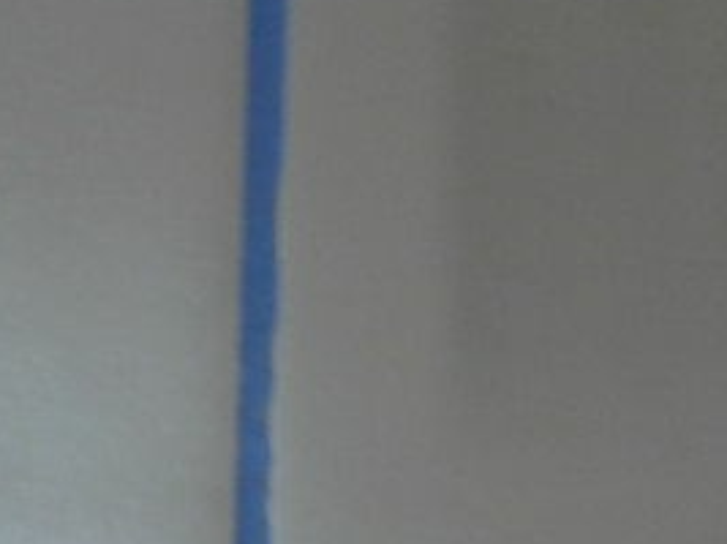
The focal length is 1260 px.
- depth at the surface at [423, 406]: 313 mm
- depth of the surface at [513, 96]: 310 mm
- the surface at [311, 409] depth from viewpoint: 311 mm
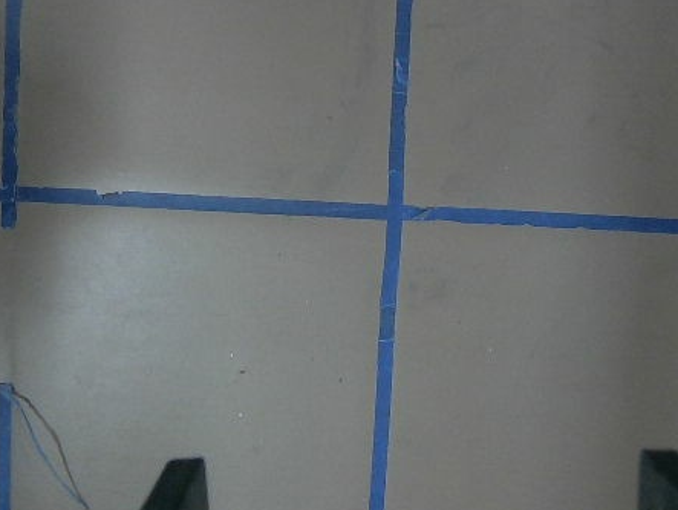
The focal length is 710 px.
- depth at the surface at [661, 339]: 467 mm
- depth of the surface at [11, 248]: 459 mm
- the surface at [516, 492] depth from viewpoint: 483 mm
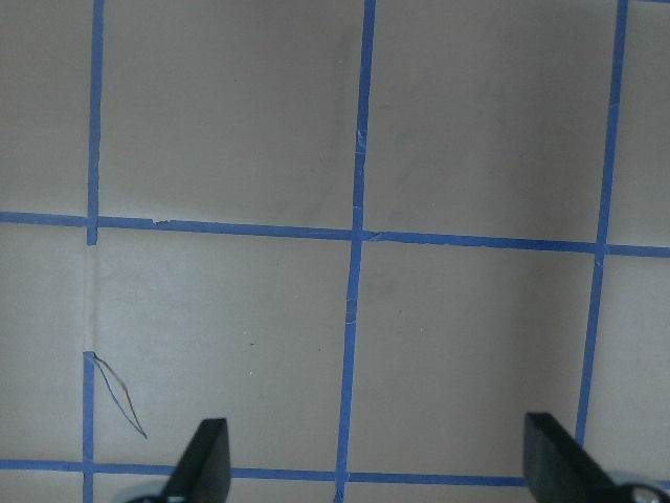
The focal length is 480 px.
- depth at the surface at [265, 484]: 477 mm
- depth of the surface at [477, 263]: 466 mm
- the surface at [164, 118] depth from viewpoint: 440 mm
